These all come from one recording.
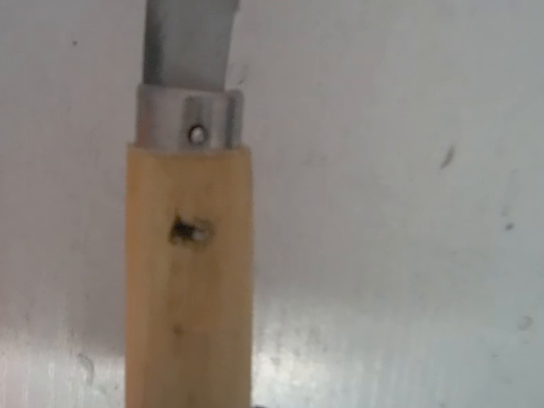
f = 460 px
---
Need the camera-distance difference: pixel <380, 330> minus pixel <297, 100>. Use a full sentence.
The depth of pixel <380, 330> exceeds that of pixel <297, 100> by 2.3 centimetres.
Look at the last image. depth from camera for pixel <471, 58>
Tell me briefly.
Pixel <471, 58> is at a depth of 11.5 centimetres.
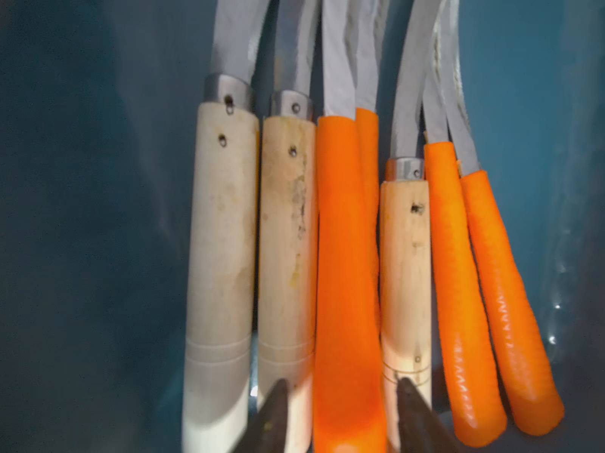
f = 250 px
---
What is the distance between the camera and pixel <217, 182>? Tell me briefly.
Looking through the camera, pixel <217, 182> is about 9.1 centimetres away.
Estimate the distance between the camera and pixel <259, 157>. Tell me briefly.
The distance from the camera to pixel <259, 157> is 10.3 centimetres.
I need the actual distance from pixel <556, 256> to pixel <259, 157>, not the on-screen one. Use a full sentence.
The real-world distance between pixel <556, 256> and pixel <259, 157> is approximately 18.6 centimetres.
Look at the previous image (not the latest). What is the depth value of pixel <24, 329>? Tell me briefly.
Along the camera's viewing axis, pixel <24, 329> is 10.4 centimetres out.
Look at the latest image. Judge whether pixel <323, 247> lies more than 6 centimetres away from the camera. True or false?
True.
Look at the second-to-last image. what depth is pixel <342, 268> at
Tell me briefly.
The photo places pixel <342, 268> at a depth of 12.2 centimetres.
